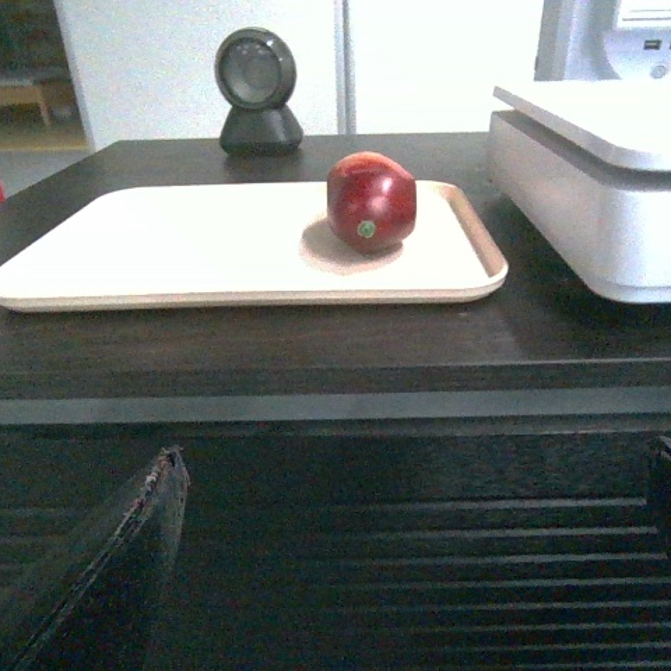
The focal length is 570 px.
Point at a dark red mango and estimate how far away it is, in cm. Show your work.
Location: (372, 201)
Endpoints: (327, 202), (415, 202)
Span in pixels = 415 - 327 = 88 px
Physical span ~ 5.7 cm
Depth = focal length * physical span / span in pixels = 570 * 5.7 / 88 = 36.9 cm
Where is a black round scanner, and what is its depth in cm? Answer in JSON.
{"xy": [262, 91], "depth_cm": 65.8}
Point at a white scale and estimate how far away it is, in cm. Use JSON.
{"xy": [642, 182], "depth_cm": 25.8}
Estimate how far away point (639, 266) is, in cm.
26.7
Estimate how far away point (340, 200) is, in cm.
35.7
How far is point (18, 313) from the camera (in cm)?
32.9
